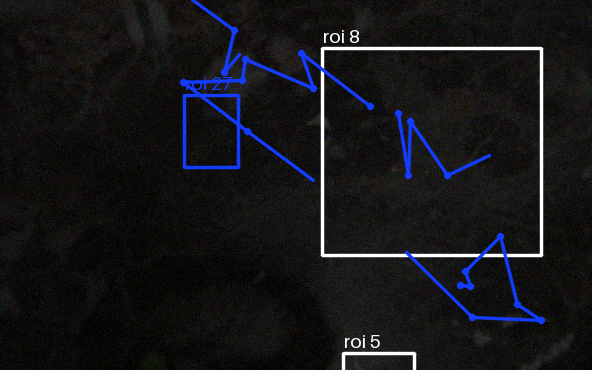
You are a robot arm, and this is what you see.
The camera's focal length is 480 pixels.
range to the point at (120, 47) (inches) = 4
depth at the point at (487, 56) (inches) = 5
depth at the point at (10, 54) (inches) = 4
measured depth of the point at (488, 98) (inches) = 5
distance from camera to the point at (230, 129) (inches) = 4
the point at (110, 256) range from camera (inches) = 4
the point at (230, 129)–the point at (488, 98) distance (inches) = 3
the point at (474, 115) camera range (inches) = 5
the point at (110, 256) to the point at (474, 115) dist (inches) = 4
